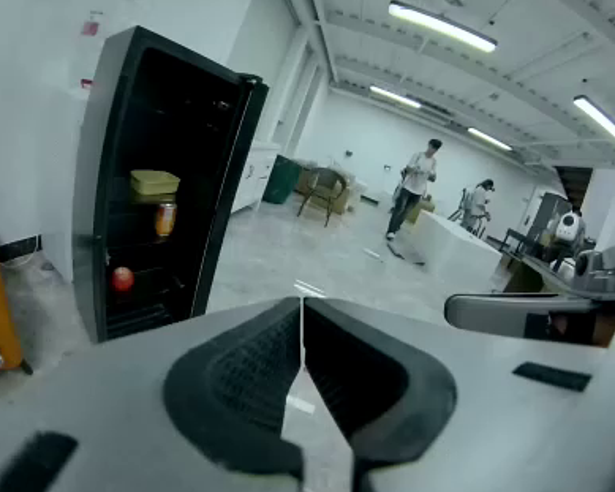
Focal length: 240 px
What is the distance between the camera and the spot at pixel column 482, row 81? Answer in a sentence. It's roughly 9.1 ft from the lens.
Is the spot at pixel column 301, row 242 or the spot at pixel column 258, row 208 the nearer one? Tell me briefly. The spot at pixel column 301, row 242, it seems.
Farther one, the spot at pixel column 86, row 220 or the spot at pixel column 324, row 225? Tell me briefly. The spot at pixel column 324, row 225.
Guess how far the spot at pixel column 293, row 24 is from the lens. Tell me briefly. 8.1 ft or so.
